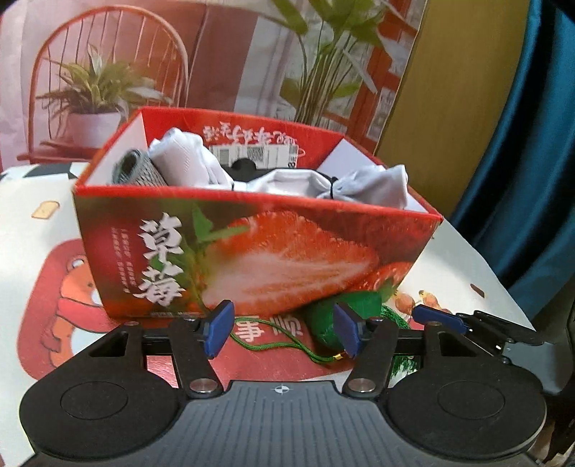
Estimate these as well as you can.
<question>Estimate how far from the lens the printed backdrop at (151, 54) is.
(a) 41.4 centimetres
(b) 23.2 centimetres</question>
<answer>a</answer>
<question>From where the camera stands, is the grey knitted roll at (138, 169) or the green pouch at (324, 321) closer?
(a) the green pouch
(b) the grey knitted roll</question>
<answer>b</answer>
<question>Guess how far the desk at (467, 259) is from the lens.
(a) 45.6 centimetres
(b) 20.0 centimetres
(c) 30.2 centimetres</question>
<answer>a</answer>
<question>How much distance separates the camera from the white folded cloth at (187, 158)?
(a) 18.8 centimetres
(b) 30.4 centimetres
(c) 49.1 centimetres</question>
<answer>a</answer>
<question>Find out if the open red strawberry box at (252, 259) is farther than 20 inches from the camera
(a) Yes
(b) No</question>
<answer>b</answer>
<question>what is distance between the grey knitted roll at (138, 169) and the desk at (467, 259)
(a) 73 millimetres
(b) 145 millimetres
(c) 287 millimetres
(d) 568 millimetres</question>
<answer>d</answer>
